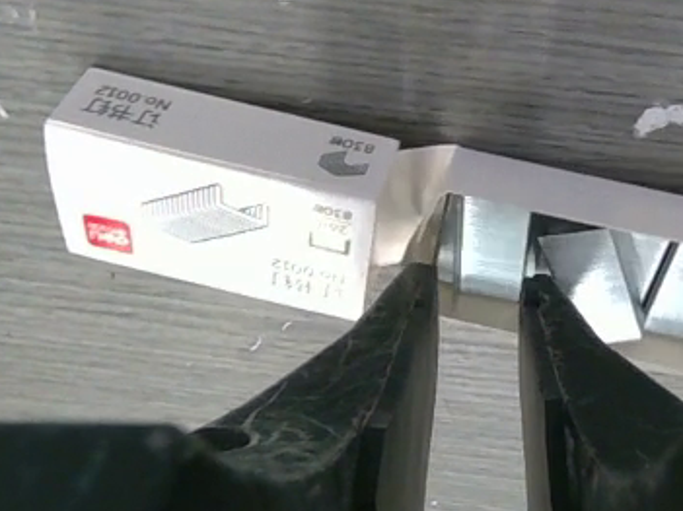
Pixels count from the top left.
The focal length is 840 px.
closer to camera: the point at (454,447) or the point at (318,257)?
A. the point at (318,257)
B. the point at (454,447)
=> A. the point at (318,257)
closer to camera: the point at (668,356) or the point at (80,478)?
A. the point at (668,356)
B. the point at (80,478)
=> B. the point at (80,478)
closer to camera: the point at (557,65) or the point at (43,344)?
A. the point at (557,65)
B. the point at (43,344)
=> A. the point at (557,65)
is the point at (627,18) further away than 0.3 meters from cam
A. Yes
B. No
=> B. No
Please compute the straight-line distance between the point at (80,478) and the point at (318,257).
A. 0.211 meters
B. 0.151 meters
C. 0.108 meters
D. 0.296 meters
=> C. 0.108 meters
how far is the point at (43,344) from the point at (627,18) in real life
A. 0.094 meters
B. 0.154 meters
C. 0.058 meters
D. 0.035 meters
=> B. 0.154 meters
